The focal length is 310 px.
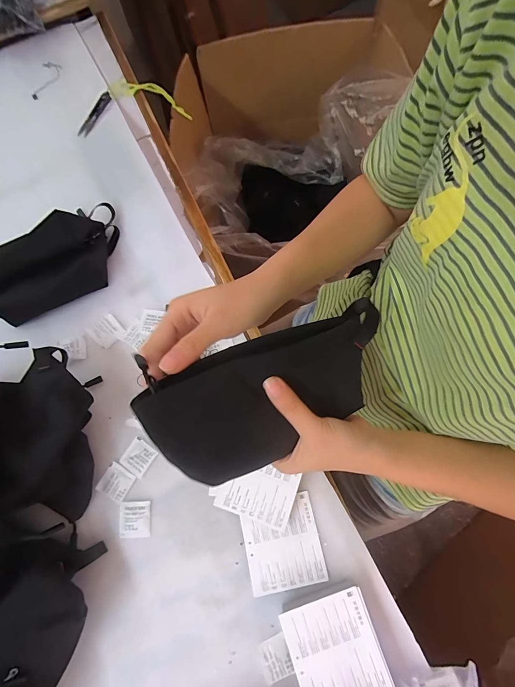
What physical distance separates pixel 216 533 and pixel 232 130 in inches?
47.56

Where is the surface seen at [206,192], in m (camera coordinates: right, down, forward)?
(-0.109, -0.330, 0.727)

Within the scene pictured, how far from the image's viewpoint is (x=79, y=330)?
478mm

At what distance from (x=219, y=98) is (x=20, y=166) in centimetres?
66.9

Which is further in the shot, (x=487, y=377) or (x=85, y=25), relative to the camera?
(x=85, y=25)

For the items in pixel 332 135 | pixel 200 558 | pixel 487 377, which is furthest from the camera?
pixel 332 135

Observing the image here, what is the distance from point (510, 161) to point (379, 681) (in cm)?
46.9

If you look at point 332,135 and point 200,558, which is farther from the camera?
point 332,135

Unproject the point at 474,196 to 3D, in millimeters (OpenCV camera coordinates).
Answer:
(144, -95, 207)

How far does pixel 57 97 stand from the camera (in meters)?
0.62

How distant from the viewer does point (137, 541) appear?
0.38 m

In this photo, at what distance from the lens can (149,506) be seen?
0.39m

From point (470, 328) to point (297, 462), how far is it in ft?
0.57

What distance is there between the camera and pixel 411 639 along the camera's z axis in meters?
0.33

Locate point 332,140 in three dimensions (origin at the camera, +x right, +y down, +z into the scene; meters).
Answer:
(0.239, -0.619, 1.005)

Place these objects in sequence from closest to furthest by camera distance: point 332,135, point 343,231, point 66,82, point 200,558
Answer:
1. point 343,231
2. point 200,558
3. point 66,82
4. point 332,135

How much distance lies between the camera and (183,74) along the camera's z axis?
0.89 meters

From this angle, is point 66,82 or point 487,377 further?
point 66,82

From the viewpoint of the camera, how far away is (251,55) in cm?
95.0

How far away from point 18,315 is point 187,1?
3.689 ft

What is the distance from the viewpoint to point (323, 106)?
0.93 m

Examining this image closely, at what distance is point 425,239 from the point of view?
25.3 cm

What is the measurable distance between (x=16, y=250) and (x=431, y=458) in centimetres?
56.4
